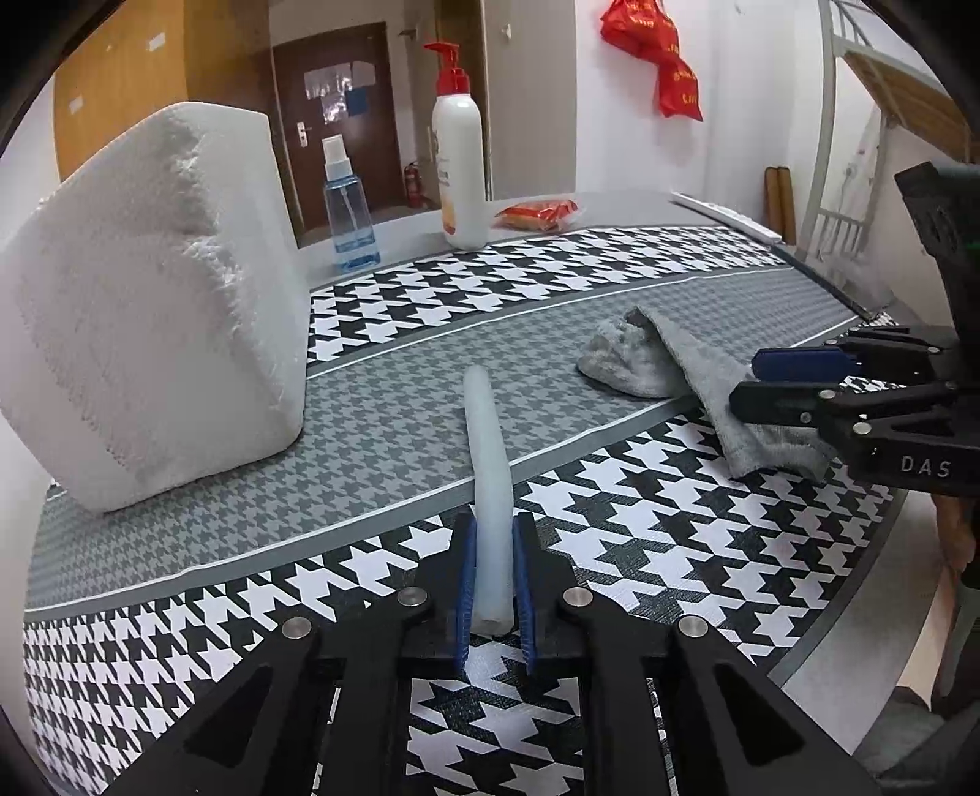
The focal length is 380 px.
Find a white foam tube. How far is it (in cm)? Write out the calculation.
Position in the image: (491, 468)
Endpoints: (474, 501), (512, 499)
Apparent span = √((512 - 474)² + (501 - 499)²) = 38 px
Real span ≈ 1.3 cm
Depth = focal length × real span / apparent span = 380 × 1.3 / 38 = 13.0 cm
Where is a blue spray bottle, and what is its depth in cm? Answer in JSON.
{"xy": [348, 214], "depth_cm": 26.9}
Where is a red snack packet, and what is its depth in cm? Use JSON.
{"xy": [536, 217], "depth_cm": 33.1}
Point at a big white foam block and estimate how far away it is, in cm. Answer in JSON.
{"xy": [195, 299], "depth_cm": 9.7}
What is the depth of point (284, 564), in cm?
12.5
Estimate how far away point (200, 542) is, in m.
0.13
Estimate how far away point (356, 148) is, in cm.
263.3
